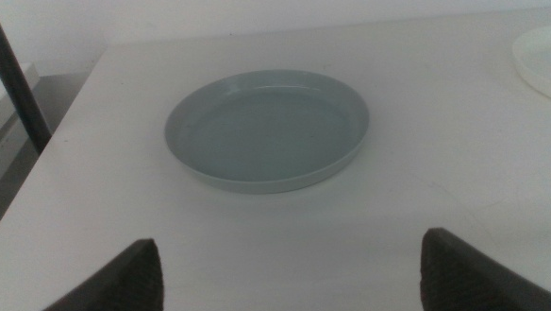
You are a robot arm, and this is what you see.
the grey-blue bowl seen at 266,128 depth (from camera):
409 millimetres
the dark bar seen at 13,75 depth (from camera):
383 millimetres
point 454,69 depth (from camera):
483 millimetres
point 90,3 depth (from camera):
574 millimetres
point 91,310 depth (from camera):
82 millimetres
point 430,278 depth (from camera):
112 millimetres
